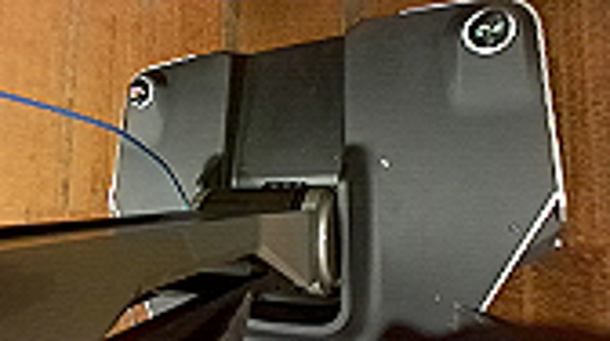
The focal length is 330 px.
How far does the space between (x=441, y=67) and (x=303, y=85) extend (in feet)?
0.62

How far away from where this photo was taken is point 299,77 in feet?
1.62

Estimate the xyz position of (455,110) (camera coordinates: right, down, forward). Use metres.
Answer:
(0.179, -0.071, 0.388)

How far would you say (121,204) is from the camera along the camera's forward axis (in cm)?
55.9

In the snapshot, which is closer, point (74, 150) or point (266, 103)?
point (266, 103)

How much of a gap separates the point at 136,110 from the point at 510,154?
1.875ft

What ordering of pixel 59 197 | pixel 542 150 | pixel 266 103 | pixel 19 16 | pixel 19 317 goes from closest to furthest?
pixel 19 317, pixel 542 150, pixel 266 103, pixel 59 197, pixel 19 16

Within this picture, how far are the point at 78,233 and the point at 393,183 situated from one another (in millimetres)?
322

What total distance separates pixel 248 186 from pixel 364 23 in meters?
0.29

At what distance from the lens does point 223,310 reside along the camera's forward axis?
0.11 metres

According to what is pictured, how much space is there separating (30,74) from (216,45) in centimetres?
76.8

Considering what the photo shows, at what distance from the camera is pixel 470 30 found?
393 mm

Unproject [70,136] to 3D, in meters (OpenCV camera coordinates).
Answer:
(-0.737, -0.110, 1.034)

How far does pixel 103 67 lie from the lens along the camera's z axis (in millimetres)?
1011

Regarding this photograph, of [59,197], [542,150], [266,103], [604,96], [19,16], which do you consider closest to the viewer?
[542,150]

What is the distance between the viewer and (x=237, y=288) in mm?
262

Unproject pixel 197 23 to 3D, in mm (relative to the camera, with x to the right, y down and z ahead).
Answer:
(-290, -402, 893)

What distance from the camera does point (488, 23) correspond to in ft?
1.26

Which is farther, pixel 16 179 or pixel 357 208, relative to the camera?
pixel 16 179

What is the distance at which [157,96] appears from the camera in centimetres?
56.1

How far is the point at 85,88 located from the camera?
1.03 meters

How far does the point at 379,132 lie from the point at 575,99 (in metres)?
0.44

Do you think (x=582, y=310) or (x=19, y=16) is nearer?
(x=582, y=310)
